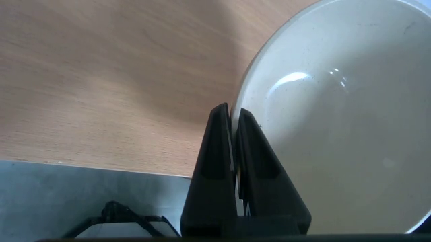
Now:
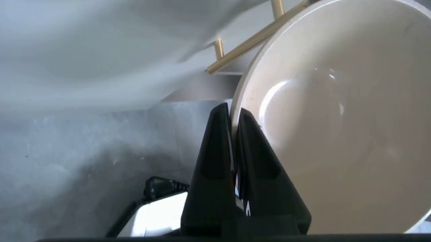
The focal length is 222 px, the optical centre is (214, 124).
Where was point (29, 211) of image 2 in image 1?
out of view
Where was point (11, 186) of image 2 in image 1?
out of view
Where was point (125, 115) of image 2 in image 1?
hidden
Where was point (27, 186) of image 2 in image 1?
out of view
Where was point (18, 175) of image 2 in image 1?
out of view
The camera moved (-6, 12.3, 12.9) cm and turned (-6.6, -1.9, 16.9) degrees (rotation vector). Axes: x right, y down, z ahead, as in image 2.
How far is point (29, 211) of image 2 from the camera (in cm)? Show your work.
Same point in image 1: out of view, so can't triangulate
Estimated depth ≈ 59.3 cm
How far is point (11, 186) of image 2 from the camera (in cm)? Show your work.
Same point in image 1: out of view, so can't triangulate
Estimated depth ≈ 56.8 cm
